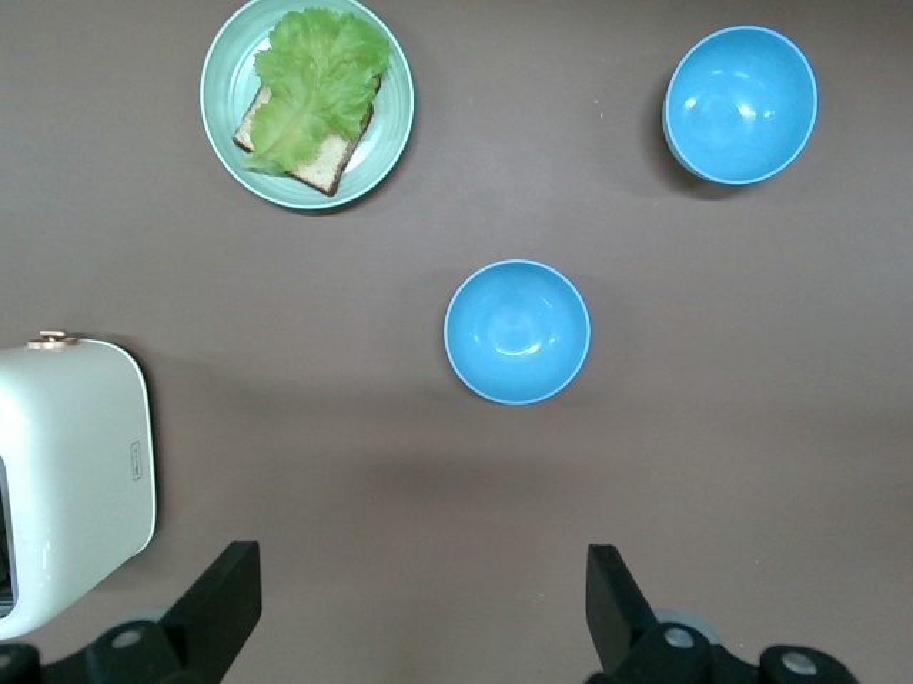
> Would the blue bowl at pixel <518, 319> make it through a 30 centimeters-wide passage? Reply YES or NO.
YES
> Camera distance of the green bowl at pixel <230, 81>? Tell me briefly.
Around 51.8 centimeters.
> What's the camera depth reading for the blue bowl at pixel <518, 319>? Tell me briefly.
53.8 centimeters or so.
